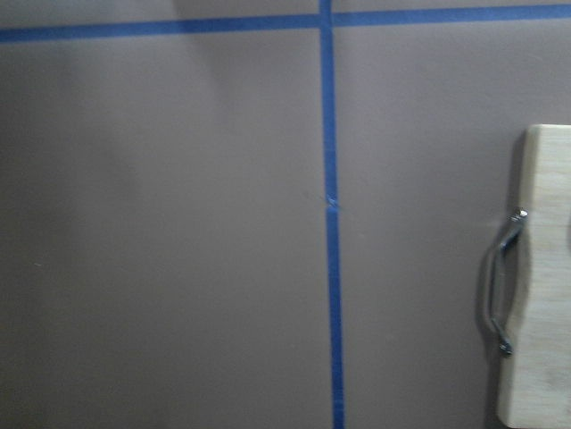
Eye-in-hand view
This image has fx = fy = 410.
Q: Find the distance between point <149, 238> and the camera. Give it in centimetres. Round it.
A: 33
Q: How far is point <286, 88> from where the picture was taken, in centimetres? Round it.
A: 30
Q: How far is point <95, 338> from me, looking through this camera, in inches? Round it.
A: 13
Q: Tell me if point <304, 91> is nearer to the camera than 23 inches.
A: yes
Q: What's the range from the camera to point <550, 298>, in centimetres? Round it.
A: 31
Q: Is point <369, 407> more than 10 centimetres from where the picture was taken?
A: yes
